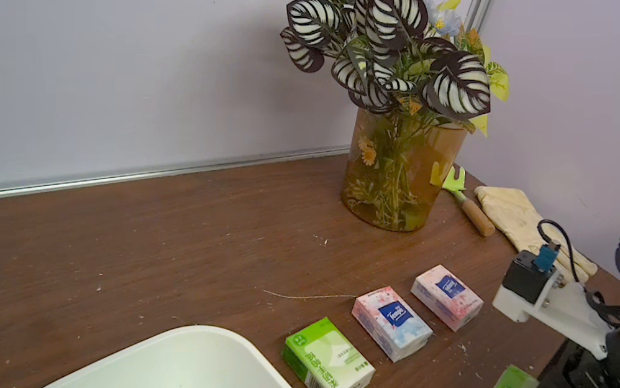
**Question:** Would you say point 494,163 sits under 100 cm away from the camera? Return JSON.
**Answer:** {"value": true}

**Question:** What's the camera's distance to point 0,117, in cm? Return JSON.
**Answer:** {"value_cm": 49.1}

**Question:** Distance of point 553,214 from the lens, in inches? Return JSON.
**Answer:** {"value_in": 29.2}

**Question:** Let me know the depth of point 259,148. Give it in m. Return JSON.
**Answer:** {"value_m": 0.682}

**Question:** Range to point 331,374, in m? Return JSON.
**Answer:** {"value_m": 0.353}

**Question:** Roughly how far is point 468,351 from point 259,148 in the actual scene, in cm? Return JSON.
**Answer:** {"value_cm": 42.1}

